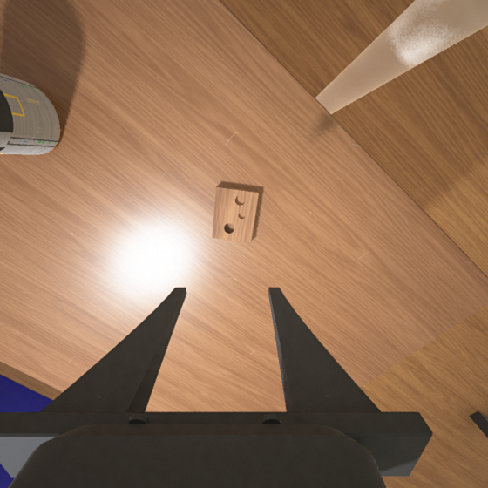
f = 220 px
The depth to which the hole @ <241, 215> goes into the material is 0.3 cm.
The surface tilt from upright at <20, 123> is 0°.
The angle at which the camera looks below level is 69°.
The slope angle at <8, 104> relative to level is 90°.
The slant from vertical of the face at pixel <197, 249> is 90°.
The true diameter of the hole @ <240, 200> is 1.2 cm.
